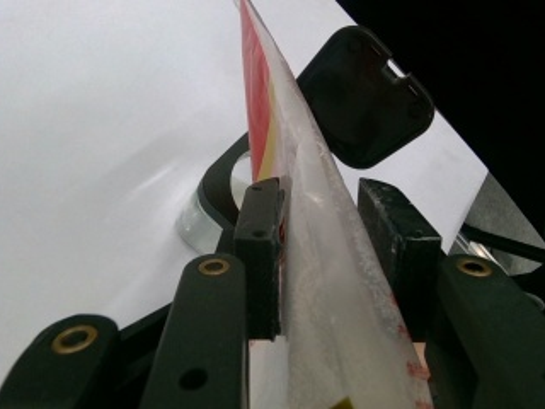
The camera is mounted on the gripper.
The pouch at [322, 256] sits 8.0cm from the camera.
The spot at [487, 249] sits 136.7cm from the camera.
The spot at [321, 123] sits 23.2cm from the camera.
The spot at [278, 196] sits 10.1cm from the camera.
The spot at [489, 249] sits 136.9cm from the camera.
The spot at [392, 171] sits 38.6cm from the camera.
